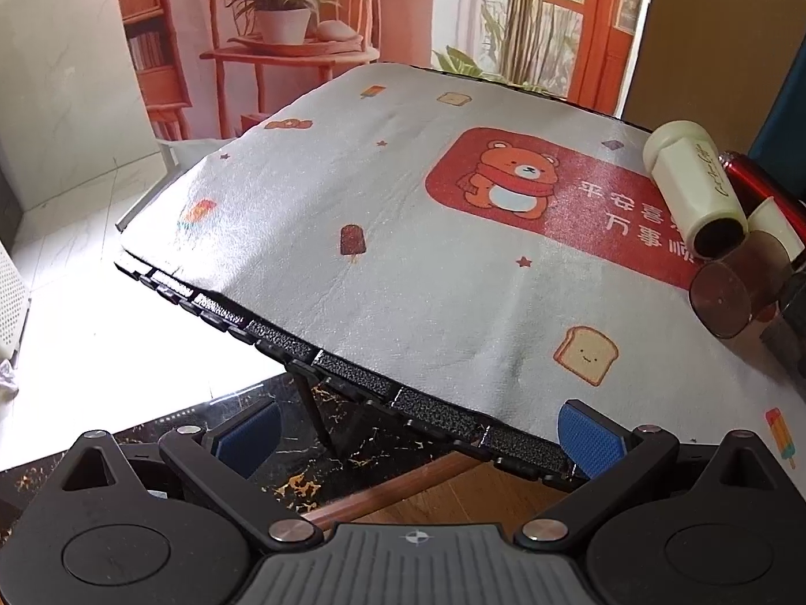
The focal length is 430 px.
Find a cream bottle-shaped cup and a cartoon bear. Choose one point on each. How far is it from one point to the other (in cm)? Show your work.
Cream bottle-shaped cup: pixel (679, 153), depth ≈ 34.5 cm
Cartoon bear: pixel (512, 179), depth ≈ 40.5 cm
Offset in the image plane ≈ 16.2 cm
Depth offset = 40.5 - 34.5 = 6.0 cm
Total distance = √(offset in the image plane² + depth offset²) = √(16.2² + 6.0²) = 17.3 cm
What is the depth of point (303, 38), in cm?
74.2
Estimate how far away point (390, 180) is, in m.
0.393
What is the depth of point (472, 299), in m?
0.304
